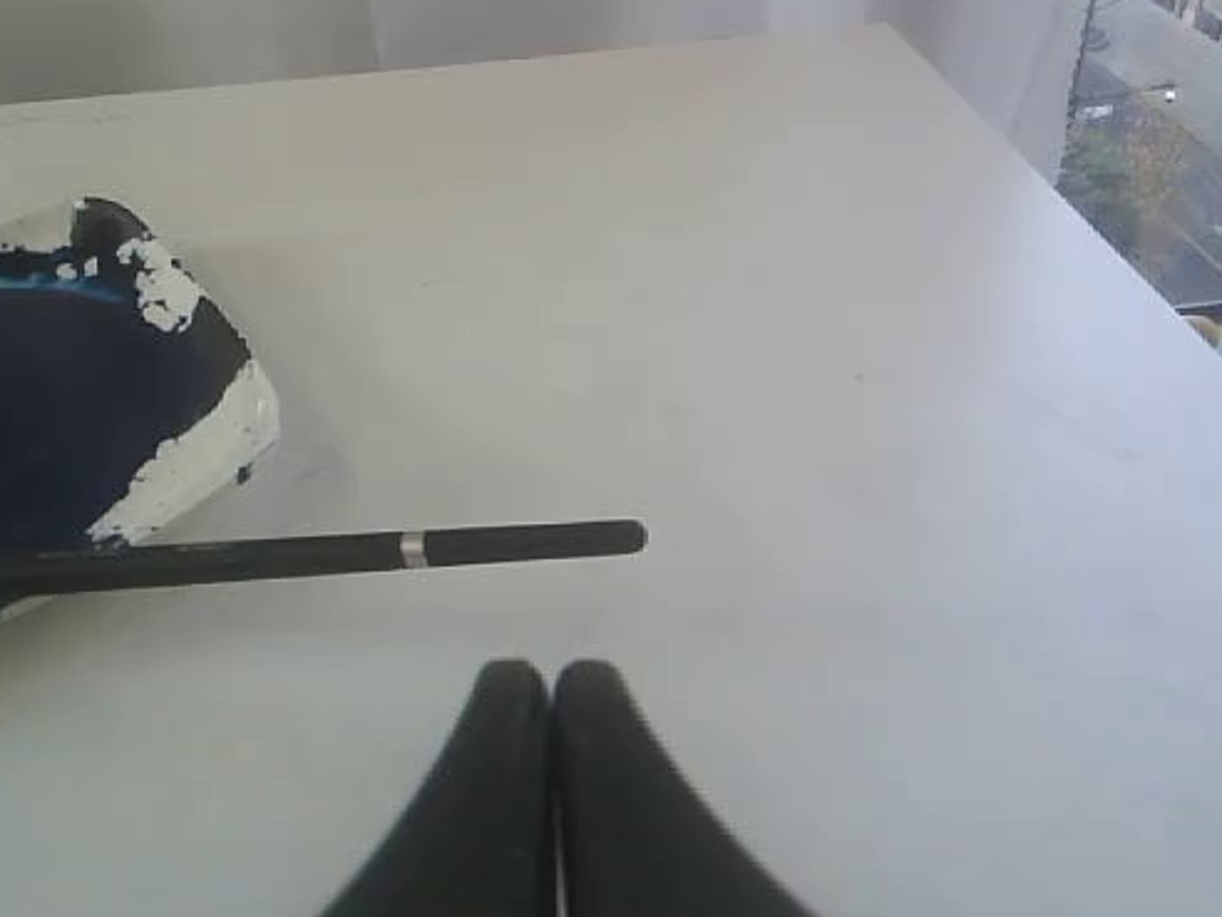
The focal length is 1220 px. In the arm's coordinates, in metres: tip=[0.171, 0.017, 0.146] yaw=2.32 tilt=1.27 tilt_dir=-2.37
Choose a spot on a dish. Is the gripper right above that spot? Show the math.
Dish: at (194, 451)
Spot straight below the gripper: below the image
Gap right in the image: about -0.113 m
Gap up in the image: about 0.239 m
Image right, in the arm's axes = (cos(yaw), sin(yaw)) = (cos(2.32), sin(2.32)) = (-0.681, 0.732)
Image up, in the arm's axes = (-sin(yaw), cos(yaw)) = (-0.732, -0.681)
Move = gap right * image right + gap up * image up = -0.113 * (-0.681, 0.732) + 0.239 * (-0.732, -0.681) = (-0.098, -0.245) m
Target = tip + move = (0.171, 0.017) + (-0.098, -0.245) = (0.073, -0.228) m
Distance to move = sqrt((-0.098)^2 + (-0.245)^2) = 0.264 m
Lined up (within 0.02 m)? 0.264 >= 0.02, so no
